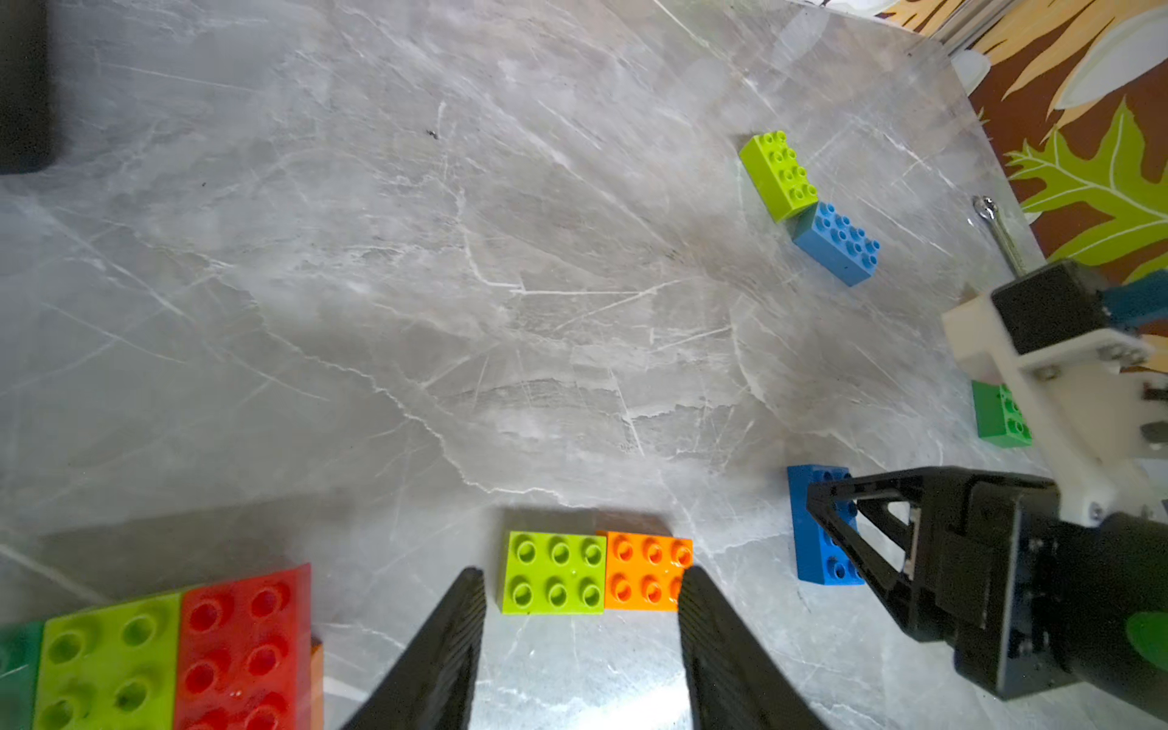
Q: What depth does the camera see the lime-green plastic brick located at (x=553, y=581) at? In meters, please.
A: Around 0.187 m.
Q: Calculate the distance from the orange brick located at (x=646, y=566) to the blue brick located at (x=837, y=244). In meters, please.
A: Somewhere around 0.270 m.
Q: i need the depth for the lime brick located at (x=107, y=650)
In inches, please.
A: Estimated at 4.8 in.
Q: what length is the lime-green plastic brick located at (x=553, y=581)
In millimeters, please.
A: Approximately 47 mm.
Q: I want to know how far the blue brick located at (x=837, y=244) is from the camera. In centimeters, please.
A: Maybe 31.8 cm.
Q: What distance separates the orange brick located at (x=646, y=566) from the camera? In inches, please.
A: The orange brick located at (x=646, y=566) sits about 8.0 in away.
